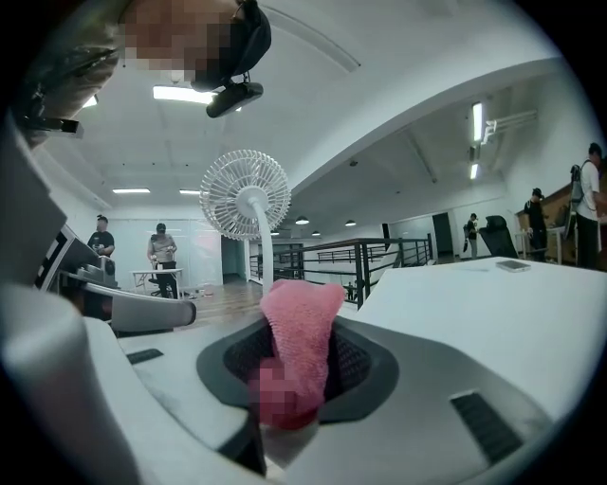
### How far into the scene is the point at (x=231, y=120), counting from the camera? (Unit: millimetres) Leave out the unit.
2257

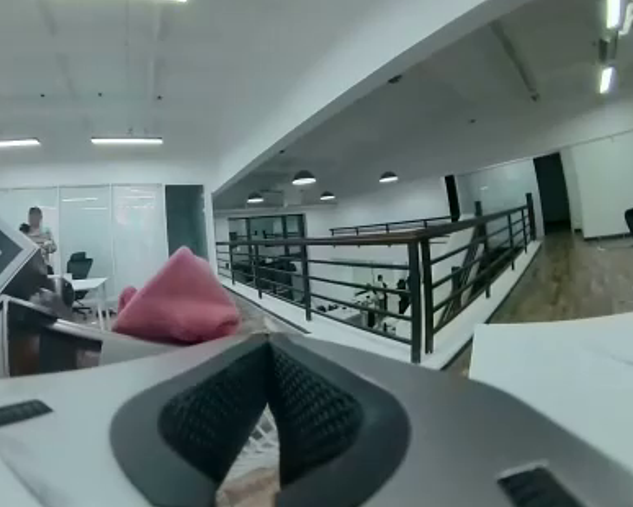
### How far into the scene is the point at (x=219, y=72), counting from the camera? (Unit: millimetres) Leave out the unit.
2903

